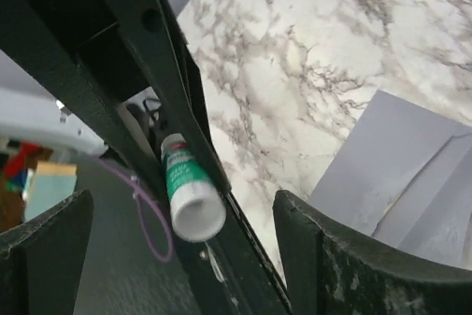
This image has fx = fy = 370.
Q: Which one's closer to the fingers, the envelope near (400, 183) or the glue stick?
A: the glue stick
